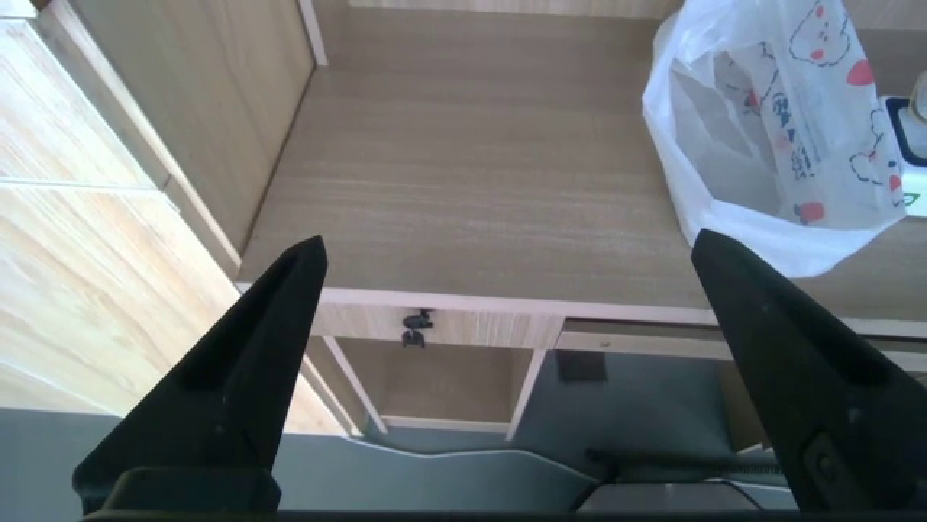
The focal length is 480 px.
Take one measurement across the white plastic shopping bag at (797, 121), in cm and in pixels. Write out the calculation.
Real span ≈ 18.9 cm
Edge pixels: (664, 167), (875, 95)
Span in pixels = √((875 - 664)² + (167 - 95)²) = 223 px
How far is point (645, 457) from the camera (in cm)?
100.6
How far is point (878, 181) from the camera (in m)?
0.39
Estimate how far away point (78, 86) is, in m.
0.28
